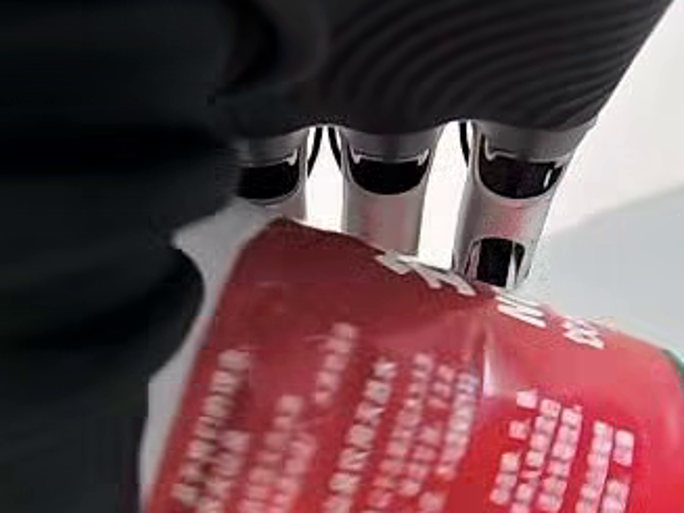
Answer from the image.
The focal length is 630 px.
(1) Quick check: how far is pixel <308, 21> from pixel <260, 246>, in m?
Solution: approximately 0.052 m
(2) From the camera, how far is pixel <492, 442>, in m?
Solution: approximately 0.091 m
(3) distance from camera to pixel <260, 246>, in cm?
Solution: approximately 10.4 cm
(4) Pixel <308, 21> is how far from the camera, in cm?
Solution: approximately 5.7 cm
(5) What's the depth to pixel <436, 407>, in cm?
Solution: approximately 9.2 cm
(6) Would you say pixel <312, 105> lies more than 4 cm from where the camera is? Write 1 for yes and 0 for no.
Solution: 1
